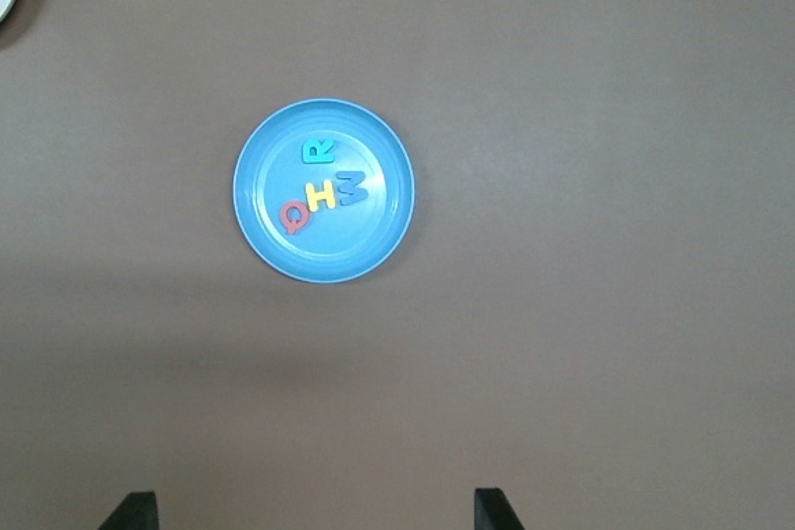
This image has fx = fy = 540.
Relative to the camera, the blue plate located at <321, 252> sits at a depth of 61 centimeters.
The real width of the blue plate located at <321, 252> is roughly 20 centimeters.
